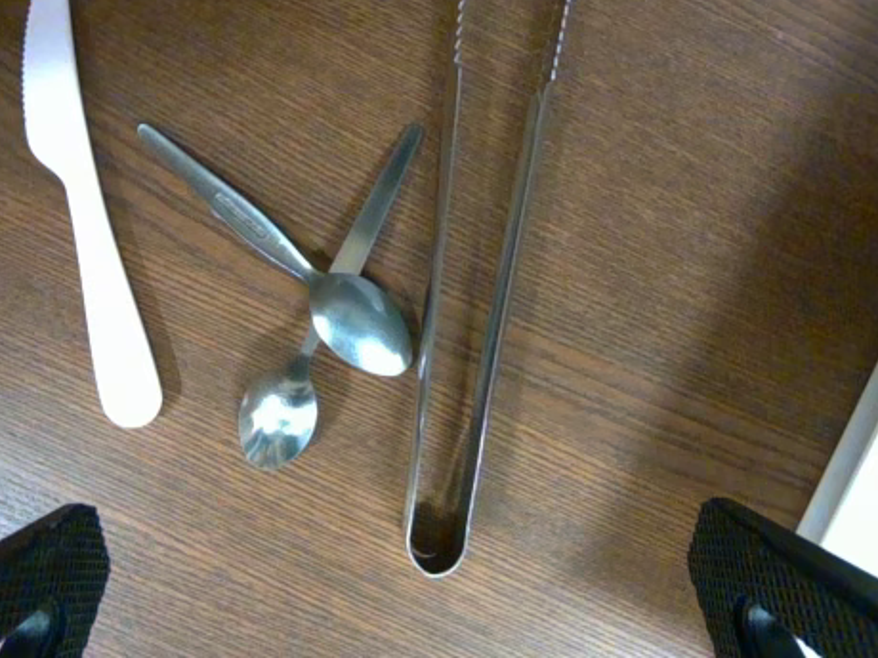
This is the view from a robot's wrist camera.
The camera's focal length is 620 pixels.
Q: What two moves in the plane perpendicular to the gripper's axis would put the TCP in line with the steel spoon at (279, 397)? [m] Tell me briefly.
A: Move 0.044 m to the left and 0.054 m down.
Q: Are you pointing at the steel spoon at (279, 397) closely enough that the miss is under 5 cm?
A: no
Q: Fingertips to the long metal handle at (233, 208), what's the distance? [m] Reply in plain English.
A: Straight-line range from the fingertips to the long metal handle at (233, 208): 0.164 m.
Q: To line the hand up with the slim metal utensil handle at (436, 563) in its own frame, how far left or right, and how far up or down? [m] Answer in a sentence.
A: It's 0.013 m to the right and 0.111 m down in the gripper's frame.
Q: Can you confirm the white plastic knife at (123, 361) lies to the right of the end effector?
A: no
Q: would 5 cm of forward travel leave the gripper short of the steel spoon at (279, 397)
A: yes
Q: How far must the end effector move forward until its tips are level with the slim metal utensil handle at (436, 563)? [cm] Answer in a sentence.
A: Along where the gripper points, the separation between its tips and the slim metal utensil handle at (436, 563) is 9.5 cm.
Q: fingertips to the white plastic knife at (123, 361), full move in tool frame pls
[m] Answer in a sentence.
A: Go 0.101 m to the left, 0.041 m down and 0.123 m forward.
